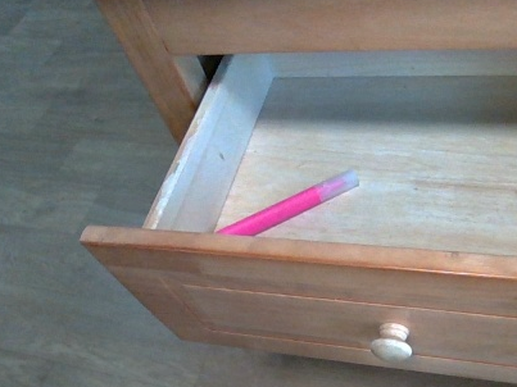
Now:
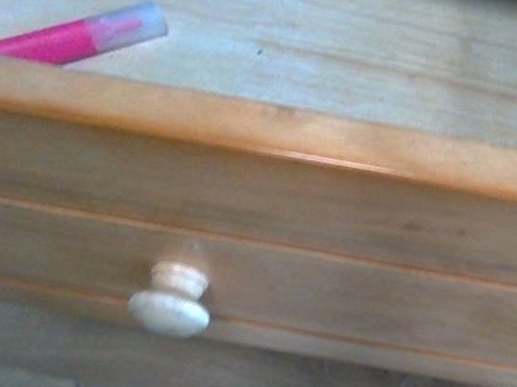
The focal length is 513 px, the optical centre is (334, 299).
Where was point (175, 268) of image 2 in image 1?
[392, 325]
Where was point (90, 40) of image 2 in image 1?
[318, 197]
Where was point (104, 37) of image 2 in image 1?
[325, 194]
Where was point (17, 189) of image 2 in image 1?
[325, 293]
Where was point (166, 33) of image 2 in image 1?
[357, 185]
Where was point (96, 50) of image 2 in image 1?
[320, 201]
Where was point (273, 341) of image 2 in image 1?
[442, 366]
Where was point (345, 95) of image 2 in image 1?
[474, 209]
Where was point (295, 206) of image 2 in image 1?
[460, 293]
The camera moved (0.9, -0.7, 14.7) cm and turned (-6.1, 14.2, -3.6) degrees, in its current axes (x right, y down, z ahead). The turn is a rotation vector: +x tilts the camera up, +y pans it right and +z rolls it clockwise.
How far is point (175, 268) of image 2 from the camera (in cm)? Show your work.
Match in image 1: (392, 325)
Lens distortion: small
Without the rotation = (392, 325) rotated by (6.1, -14.2, 3.6) degrees = (264, 270)
Disparity in x = 264 - 175 = 89 px
Pixels from centre = 264 - 334 = -70 px
Depth = (focal length * move right - pixels from centre * move ahead) / disparity = (513 * 0.9 - (-70) * 14.7) / 89 = (461.7 - (-1029)) / 89 = 1490.7 / 89 = 16.7 cm
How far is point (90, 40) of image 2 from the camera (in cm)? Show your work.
Match in image 1: (318, 197)
Lens distortion: small
Without the rotation = (318, 197) rotated by (6.1, -14.2, 3.6) degrees = (193, 128)
Disparity in x = 193 - 90 = 103 px
Pixels from centre = 193 - 334 = -141 px
Depth = (focal length * move right - pixels from centre * move ahead) / disparity = (513 * 0.9 - (-141) * 14.7) / 103 = (461.7 - (-2072.7)) / 103 = 2534.4 / 103 = 24.6 cm
